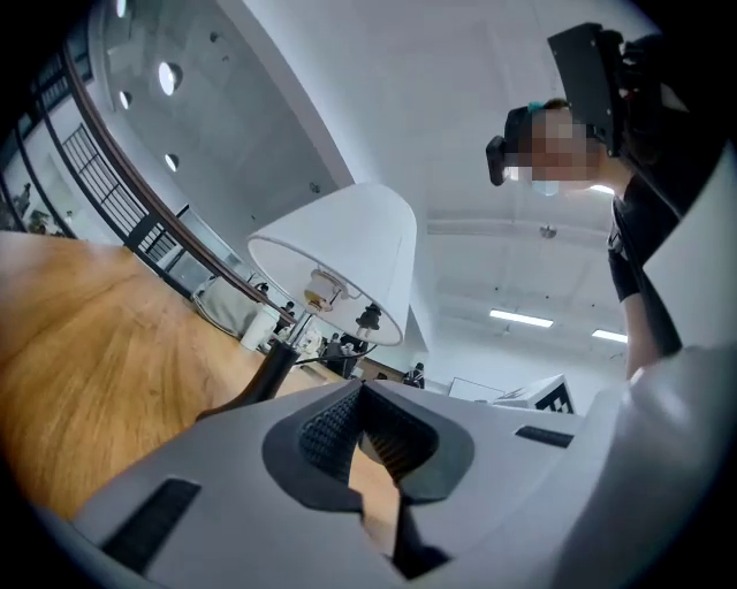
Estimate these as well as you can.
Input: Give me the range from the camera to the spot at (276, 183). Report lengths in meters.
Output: 2.40 m
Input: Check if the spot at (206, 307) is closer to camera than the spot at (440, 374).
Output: Yes
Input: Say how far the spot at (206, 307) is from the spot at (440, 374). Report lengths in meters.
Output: 4.90 m
